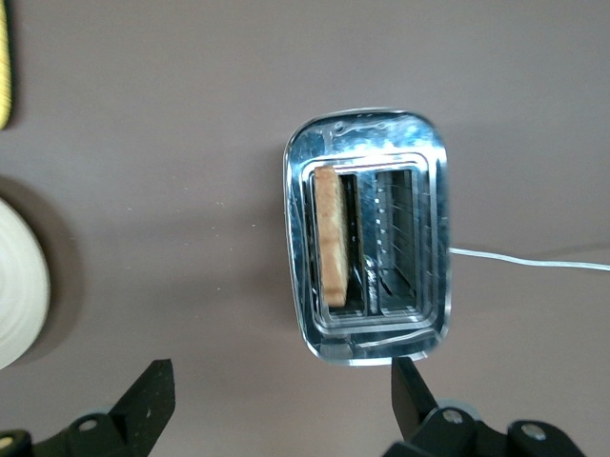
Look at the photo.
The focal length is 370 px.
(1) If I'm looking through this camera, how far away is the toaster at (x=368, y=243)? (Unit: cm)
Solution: 34.9 cm.
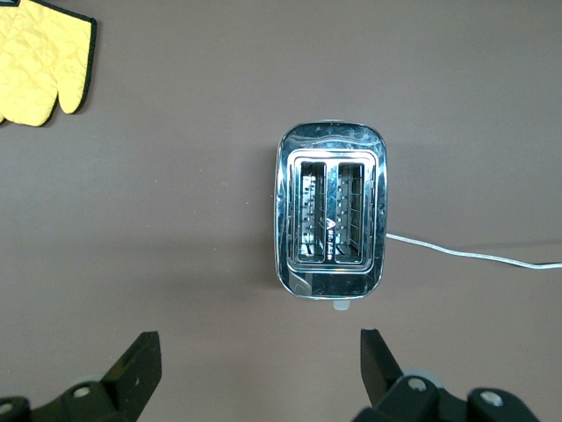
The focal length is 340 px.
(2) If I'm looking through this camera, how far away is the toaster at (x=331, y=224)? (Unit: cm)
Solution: 46.5 cm.
